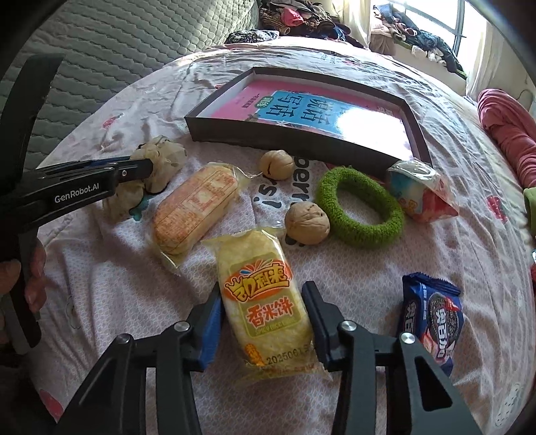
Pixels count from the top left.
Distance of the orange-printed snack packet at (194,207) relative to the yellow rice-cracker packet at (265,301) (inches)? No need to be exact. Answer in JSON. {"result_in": 3}
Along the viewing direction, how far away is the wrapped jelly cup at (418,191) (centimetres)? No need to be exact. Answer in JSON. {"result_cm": 14}
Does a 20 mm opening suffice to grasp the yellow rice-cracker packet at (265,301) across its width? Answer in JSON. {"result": false}
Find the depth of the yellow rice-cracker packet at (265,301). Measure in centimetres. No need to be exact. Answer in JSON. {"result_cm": 10}
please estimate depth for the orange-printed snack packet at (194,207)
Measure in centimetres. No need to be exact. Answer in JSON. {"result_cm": 14}
